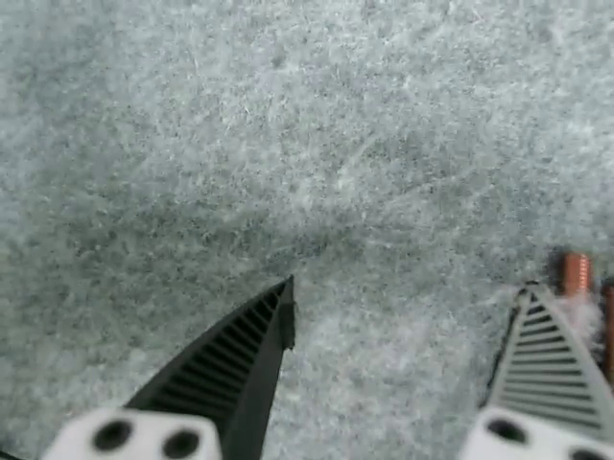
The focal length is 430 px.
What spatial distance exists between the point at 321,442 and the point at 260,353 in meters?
0.07

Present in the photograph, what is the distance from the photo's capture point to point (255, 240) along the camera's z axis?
16.9cm

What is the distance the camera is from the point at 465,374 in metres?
0.16

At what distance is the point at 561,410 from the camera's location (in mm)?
77

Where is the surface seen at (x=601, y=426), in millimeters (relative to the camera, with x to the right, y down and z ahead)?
(49, 33, 72)

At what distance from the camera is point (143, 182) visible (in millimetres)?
173

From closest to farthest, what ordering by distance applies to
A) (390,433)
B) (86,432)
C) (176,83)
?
(86,432) < (390,433) < (176,83)

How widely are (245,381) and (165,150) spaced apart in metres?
0.11

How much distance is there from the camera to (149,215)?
0.560 feet

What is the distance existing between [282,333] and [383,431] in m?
0.06

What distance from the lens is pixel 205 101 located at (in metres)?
0.18

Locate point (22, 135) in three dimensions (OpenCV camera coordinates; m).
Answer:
(-0.116, -0.039, 0.176)

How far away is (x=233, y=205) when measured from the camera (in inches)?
6.73

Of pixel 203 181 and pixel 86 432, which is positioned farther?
pixel 203 181

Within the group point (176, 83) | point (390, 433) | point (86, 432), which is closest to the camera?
point (86, 432)

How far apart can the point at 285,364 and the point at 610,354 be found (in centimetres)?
11.5

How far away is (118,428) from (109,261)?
10.6cm

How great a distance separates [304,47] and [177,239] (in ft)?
0.31

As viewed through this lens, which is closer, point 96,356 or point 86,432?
point 86,432

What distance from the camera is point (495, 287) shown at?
0.17 m

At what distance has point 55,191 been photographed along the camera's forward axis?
0.565 feet

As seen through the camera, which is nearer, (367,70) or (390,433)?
(390,433)

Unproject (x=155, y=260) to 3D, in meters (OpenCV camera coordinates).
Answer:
(-0.059, 0.011, 0.168)
